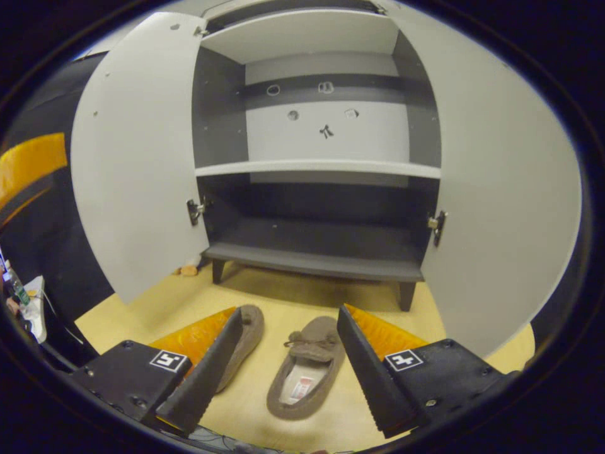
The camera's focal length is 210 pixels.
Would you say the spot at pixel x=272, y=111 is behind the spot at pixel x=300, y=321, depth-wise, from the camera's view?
Yes
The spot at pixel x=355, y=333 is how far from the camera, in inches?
4.1 in
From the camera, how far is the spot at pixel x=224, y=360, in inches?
3.5 in
